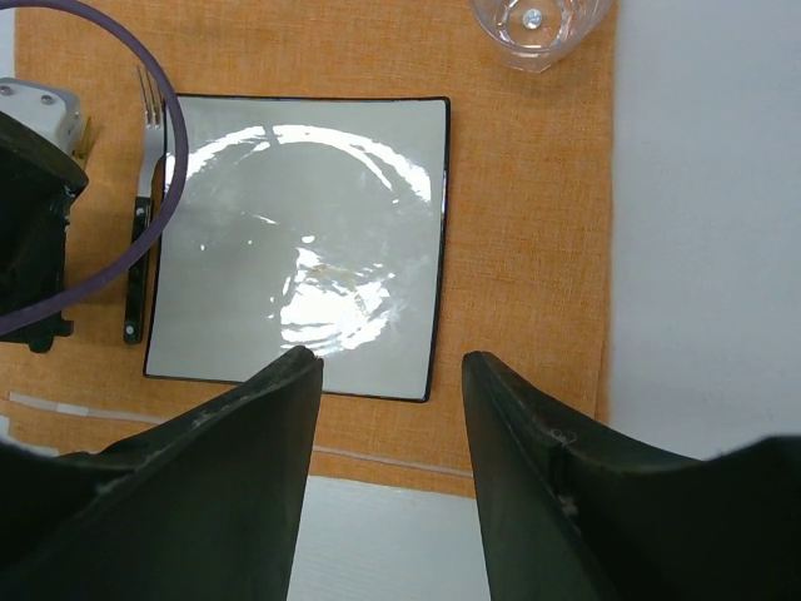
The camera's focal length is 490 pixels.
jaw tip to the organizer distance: can't see any organizer
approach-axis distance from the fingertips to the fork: 21.1 cm
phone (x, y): not found
